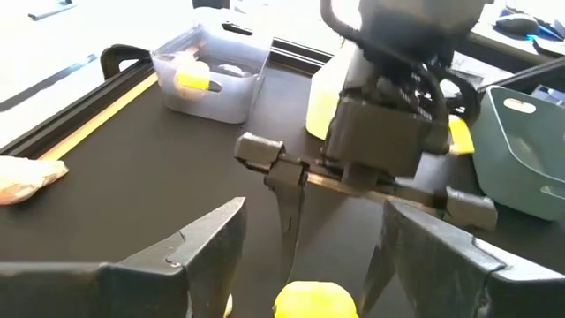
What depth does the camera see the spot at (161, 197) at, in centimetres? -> 30.5 cm.
